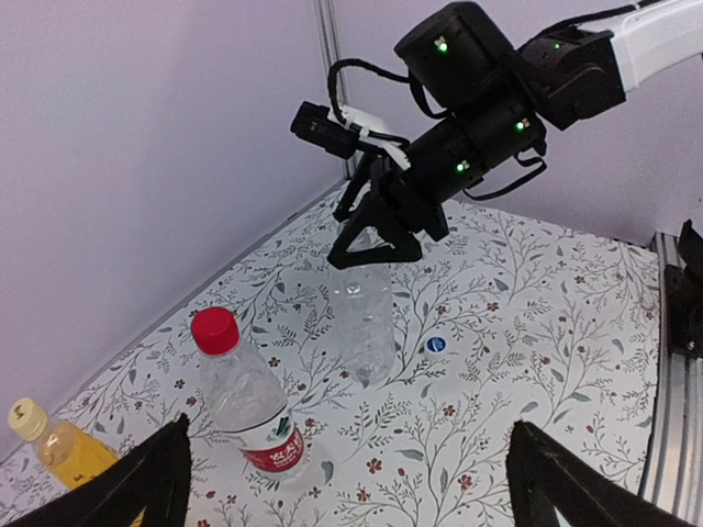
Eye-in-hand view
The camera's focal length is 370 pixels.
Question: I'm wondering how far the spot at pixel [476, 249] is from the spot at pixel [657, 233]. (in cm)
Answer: 39.7

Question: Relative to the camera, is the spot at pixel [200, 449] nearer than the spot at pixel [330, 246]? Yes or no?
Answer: Yes.

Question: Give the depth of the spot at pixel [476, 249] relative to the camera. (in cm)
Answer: 61.3

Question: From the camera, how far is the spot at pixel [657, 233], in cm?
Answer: 56.4

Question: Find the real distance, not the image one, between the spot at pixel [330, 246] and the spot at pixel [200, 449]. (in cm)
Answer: 41.6

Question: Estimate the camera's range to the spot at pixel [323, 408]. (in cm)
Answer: 41.8

